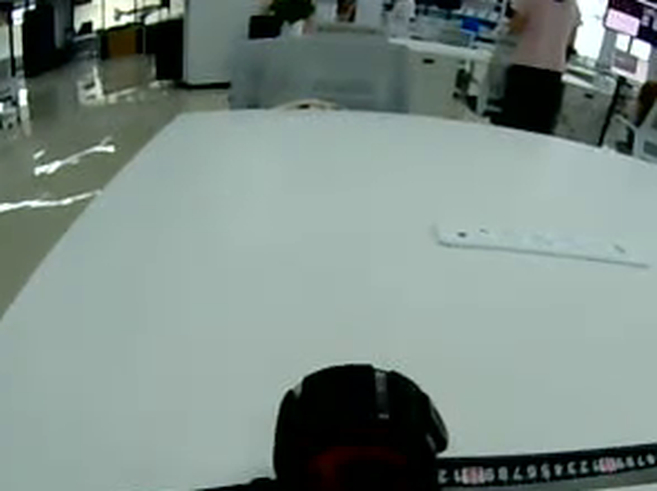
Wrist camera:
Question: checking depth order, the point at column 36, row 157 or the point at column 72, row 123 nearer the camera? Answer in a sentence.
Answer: Between the point at column 36, row 157 and the point at column 72, row 123, the one that comes first in depth is the point at column 36, row 157.

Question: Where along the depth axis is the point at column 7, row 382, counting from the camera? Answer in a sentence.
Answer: The point at column 7, row 382 sits 1.0 ft from the camera.

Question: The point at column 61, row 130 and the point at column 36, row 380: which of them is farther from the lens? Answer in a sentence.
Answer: As for the point at column 61, row 130 and the point at column 36, row 380, the farther away is the point at column 61, row 130.

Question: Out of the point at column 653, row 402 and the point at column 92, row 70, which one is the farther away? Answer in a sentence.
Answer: Of the two, the point at column 653, row 402 and the point at column 92, row 70, the farther is the point at column 92, row 70.

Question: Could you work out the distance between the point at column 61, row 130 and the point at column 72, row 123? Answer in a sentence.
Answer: From the point at column 61, row 130 to the point at column 72, row 123 it is 0.5 ft.

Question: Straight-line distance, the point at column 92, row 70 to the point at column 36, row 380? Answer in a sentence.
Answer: The vector from the point at column 92, row 70 to the point at column 36, row 380 has a length of 20.0 ft.

